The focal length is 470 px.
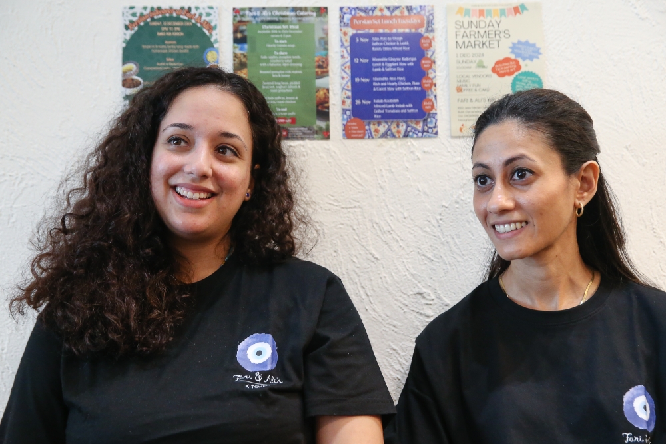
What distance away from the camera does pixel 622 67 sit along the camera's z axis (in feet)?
4.86

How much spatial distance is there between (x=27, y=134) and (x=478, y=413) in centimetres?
149

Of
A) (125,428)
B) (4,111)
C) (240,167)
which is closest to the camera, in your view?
(125,428)

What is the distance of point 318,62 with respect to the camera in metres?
1.45

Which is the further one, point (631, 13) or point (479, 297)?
point (631, 13)

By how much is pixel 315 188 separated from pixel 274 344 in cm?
55

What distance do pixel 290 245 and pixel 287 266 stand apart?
0.20 ft

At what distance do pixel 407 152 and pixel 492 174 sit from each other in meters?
0.37

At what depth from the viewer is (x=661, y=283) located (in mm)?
1436

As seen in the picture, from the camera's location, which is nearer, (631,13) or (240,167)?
(240,167)

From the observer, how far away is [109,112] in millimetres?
1431

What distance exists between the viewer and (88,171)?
1242mm

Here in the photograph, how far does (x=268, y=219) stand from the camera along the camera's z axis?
124 centimetres

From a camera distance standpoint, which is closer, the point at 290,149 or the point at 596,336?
the point at 596,336

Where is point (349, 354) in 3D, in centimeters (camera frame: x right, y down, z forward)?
(4, 30, 108)

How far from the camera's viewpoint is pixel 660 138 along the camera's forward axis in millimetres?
1469

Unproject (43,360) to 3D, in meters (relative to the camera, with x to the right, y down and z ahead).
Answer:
(-0.64, 0.31, 1.04)

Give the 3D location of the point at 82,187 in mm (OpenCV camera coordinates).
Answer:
(-673, -92, 1263)

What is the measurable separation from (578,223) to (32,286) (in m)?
1.39

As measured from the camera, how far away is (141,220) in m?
1.14

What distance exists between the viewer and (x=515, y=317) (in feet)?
3.79

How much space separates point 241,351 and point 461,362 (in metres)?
0.54

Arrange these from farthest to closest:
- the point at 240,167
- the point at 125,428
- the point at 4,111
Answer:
the point at 4,111 → the point at 240,167 → the point at 125,428
